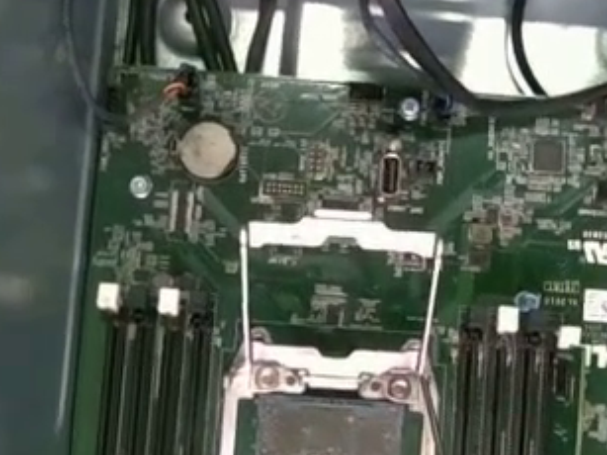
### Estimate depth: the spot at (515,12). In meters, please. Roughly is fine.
0.29 m.

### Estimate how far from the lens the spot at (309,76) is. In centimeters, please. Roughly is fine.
Close to 30 cm.

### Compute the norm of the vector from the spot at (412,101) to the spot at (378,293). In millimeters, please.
70 mm or so.

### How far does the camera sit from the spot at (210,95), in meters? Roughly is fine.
Somewhere near 0.29 m.

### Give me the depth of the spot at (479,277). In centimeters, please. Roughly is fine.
Estimated at 28 cm.

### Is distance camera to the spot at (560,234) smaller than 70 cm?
yes

